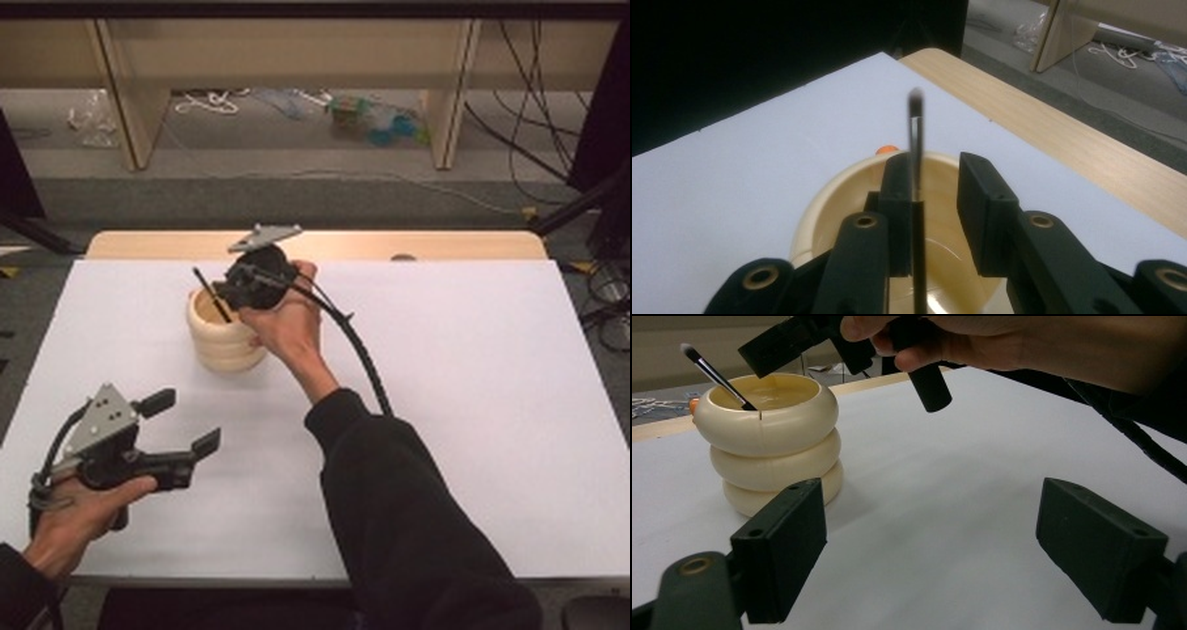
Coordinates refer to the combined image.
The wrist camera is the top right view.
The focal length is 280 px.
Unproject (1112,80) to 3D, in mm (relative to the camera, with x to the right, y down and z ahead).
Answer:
(1141, -433, 1569)

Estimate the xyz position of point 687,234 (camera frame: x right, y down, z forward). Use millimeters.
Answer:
(-173, 60, 221)

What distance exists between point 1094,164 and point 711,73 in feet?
2.18

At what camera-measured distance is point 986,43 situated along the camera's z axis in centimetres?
185.4

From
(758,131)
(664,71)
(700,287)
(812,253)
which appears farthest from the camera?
(664,71)

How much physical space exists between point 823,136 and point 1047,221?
259 mm

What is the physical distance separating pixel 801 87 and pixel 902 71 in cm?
13.0

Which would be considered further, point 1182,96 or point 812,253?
point 1182,96

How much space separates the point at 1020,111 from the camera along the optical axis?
0.35 meters

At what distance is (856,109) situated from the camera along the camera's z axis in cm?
32.4

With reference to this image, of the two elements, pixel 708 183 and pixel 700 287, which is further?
pixel 708 183

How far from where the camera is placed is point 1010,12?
85.03 inches

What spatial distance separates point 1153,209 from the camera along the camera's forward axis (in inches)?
9.81

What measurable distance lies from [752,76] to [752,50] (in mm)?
56

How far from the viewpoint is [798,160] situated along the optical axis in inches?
10.74

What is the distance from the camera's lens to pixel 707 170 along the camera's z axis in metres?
0.27

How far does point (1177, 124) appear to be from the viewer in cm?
133.0
